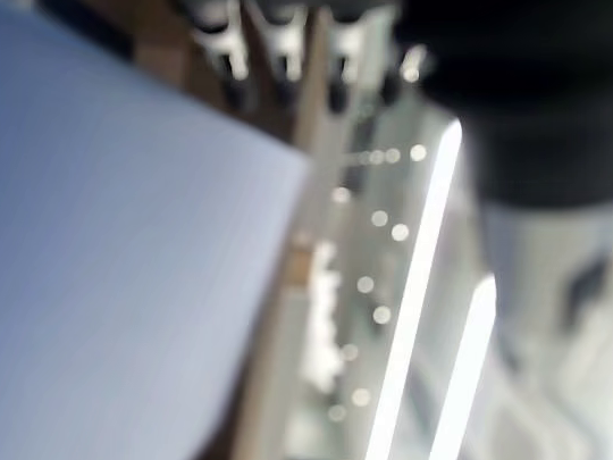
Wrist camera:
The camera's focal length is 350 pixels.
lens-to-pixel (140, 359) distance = 11.8cm.
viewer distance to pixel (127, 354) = 11.1cm.
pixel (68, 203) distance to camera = 7.6cm.
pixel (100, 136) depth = 7.8cm.
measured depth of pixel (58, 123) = 6.8cm.
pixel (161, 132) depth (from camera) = 9.6cm.
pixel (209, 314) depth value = 16.5cm.
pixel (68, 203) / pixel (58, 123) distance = 1.6cm.
